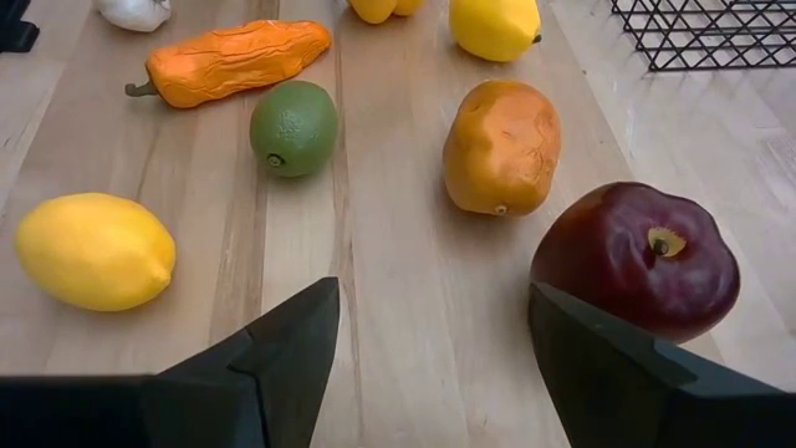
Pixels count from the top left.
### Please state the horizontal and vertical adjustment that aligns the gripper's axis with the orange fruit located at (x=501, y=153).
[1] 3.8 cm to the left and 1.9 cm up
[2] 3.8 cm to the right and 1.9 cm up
2

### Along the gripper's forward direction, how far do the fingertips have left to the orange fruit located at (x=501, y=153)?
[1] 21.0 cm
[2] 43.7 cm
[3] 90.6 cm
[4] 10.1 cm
4

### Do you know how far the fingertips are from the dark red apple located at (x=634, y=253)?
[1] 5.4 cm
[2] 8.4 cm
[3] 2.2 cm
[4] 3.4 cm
2

